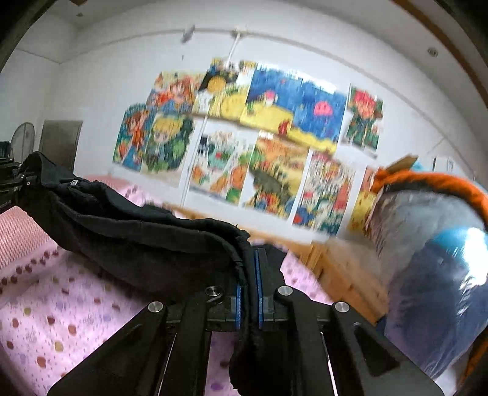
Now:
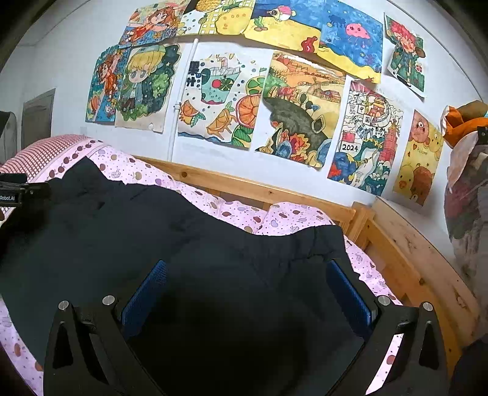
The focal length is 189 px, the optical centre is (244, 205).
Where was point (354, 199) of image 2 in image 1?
[313, 239]
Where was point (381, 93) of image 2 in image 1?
[336, 159]
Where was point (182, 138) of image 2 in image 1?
[192, 192]
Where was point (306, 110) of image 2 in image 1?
[278, 177]
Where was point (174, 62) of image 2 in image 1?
[189, 133]
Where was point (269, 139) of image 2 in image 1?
[252, 196]
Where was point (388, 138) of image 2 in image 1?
[341, 192]
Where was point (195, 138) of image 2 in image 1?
[202, 193]
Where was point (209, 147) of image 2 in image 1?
[211, 201]
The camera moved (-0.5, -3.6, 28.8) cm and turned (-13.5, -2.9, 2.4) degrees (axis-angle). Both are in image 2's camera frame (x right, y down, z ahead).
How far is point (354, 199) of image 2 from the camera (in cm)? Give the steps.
Same point in image 1: (313, 239)
Lens distortion: too large to triangulate
Depth ~ 61.8 cm
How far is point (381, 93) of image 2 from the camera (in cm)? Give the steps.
Same point in image 1: (336, 159)
Lens distortion: too large to triangulate
Depth ~ 44.7 cm
